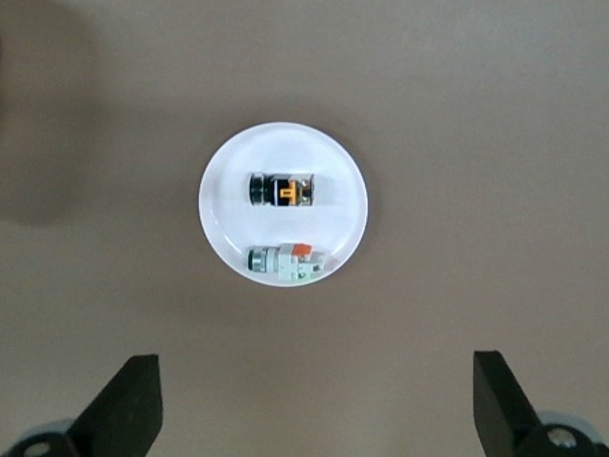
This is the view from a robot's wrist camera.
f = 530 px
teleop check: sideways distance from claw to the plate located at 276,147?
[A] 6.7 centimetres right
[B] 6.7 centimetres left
B
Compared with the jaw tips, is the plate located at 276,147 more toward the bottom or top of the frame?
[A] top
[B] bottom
A
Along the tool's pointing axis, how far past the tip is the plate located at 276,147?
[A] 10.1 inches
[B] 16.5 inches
B
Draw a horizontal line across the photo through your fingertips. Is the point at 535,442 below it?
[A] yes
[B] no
A
